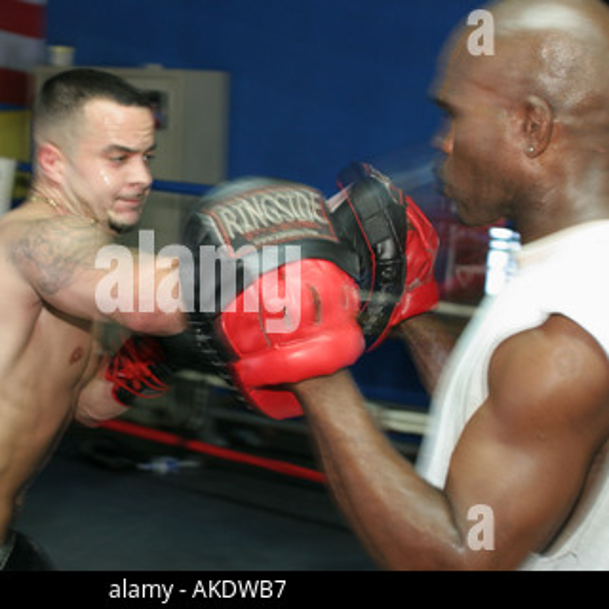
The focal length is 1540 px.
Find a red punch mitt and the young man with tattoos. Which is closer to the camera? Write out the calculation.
Red punch mitt: pixel (269, 290), depth ≈ 172.8 cm
Young man with tattoos: pixel (19, 343), depth ≈ 207.3 cm
Comparison: 172.8 < 207.3
Answer: red punch mitt
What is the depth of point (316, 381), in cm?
171.2
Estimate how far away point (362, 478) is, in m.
1.637
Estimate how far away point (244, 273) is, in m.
1.741
